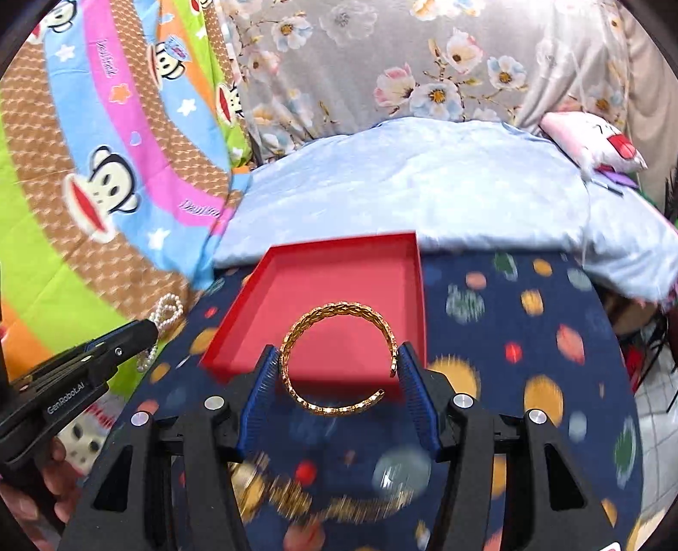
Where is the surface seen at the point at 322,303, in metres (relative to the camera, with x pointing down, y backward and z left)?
(0.039, -0.371, 0.023)

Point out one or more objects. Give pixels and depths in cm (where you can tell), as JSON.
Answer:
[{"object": "pearls", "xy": [164, 311], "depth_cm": 40.1}, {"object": "navy planet-print sheet", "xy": [531, 352], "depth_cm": 23.1}, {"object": "monkey-print cover", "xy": [100, 167]}, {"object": "gold open cuff bangle", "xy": [337, 335]}]

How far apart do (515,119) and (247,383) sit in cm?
123.8

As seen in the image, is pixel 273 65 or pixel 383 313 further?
pixel 273 65

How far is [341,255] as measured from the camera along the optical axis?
1.402 feet

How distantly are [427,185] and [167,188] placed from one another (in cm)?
62.6

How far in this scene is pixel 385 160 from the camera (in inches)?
29.19

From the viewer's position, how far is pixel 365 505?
16.1 centimetres

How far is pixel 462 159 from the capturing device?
0.655 m

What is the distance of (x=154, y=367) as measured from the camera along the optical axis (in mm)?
338

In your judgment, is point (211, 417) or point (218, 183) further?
point (218, 183)

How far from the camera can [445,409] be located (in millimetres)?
68

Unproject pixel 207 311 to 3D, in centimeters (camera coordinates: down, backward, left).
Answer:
(6.2, -42.4, 23.0)

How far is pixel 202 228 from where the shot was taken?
529 mm

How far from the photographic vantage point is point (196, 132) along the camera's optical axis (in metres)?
0.644

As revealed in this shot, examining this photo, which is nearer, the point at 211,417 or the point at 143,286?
the point at 211,417

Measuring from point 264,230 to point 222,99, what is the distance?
69.2 cm

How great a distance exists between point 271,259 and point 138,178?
1.339 feet
